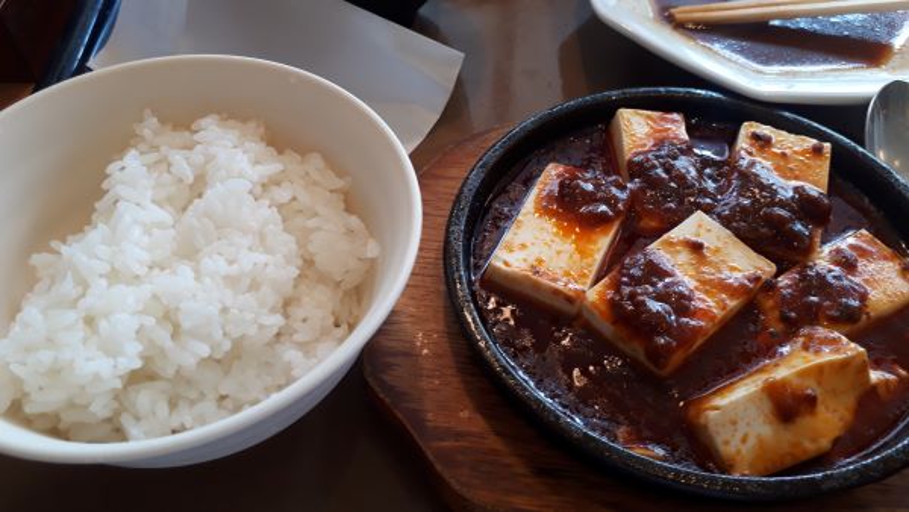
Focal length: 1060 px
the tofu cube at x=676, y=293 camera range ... 29.4 centimetres
